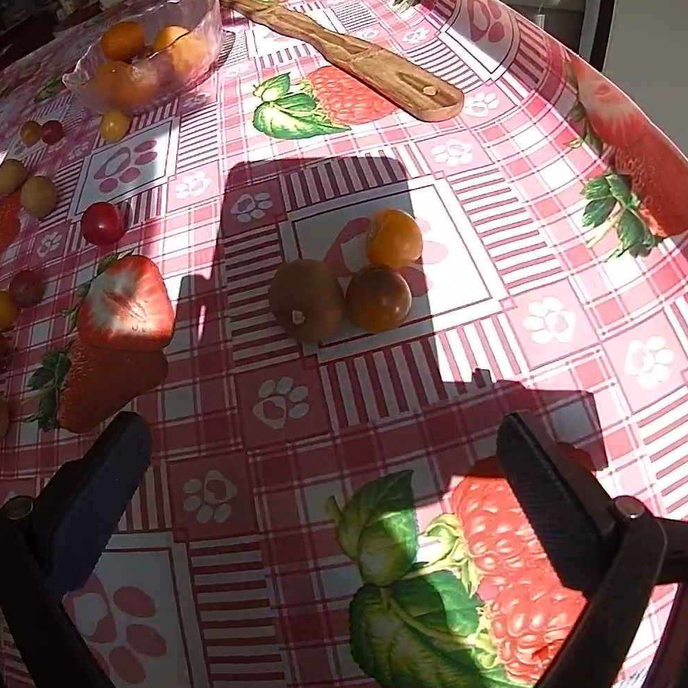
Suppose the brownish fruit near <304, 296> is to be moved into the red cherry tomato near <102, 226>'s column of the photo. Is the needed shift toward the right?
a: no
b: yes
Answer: a
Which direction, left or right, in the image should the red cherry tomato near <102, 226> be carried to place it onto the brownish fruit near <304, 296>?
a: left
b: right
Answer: b
